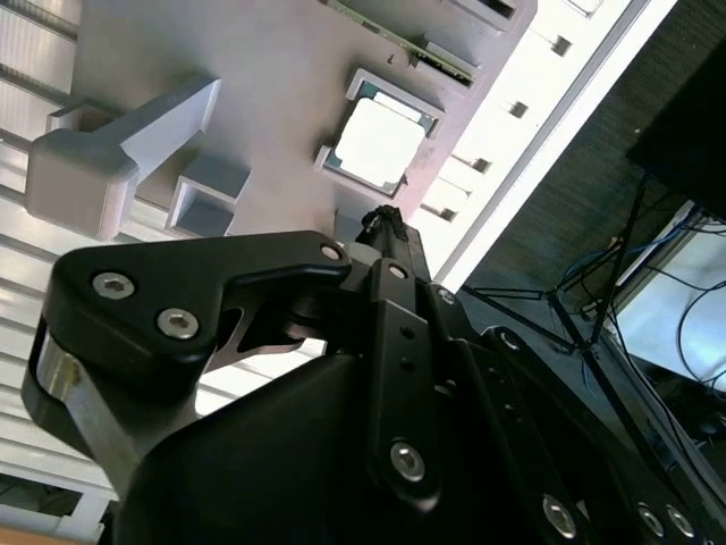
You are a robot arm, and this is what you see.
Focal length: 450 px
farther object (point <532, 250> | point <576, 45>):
point <532, 250>
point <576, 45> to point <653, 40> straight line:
99.6 cm
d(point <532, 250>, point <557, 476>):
131.7 cm
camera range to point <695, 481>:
87.2 cm
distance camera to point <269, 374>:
39.0 cm
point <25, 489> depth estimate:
87.3 cm
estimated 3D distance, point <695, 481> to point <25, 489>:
131.7 cm
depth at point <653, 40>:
99.9 cm
